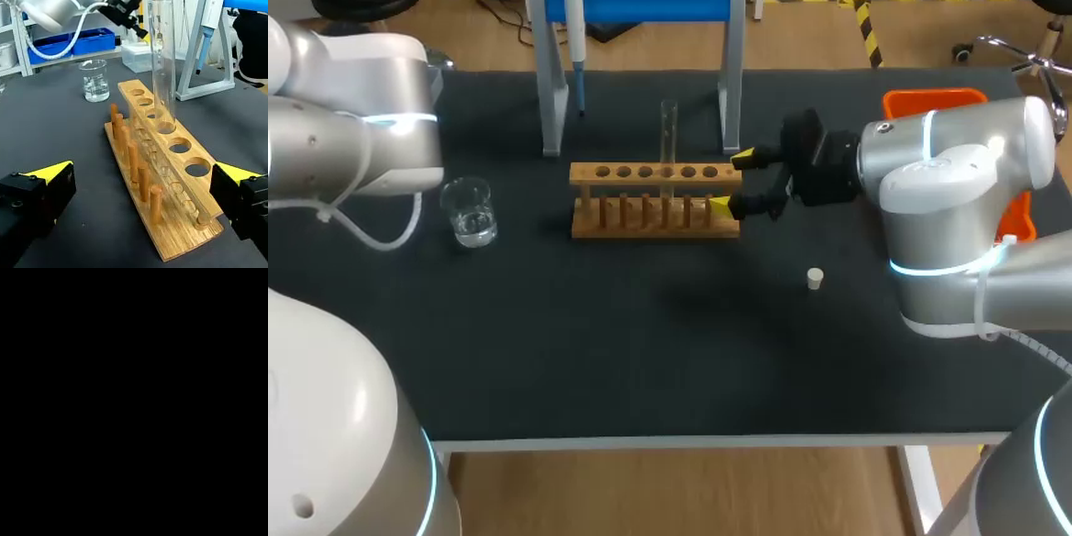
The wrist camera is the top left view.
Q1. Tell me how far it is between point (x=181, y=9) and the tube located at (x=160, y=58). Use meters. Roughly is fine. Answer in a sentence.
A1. The distance from point (x=181, y=9) to the tube located at (x=160, y=58) is 2.63 meters.

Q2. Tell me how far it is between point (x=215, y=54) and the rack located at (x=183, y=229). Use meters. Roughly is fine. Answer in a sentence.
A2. The distance from point (x=215, y=54) to the rack located at (x=183, y=229) is 3.02 meters.

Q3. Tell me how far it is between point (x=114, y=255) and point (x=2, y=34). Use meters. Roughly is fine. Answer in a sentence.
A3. The distance from point (x=114, y=255) to point (x=2, y=34) is 2.39 meters.

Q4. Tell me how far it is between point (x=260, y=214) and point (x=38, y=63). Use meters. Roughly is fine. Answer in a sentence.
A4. The distance from point (x=260, y=214) to point (x=38, y=63) is 1.89 meters.

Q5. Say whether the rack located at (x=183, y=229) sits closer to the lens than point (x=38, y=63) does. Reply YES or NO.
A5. YES

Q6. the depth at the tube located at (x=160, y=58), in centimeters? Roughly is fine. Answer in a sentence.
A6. The camera sees the tube located at (x=160, y=58) at a depth of 14 centimeters.

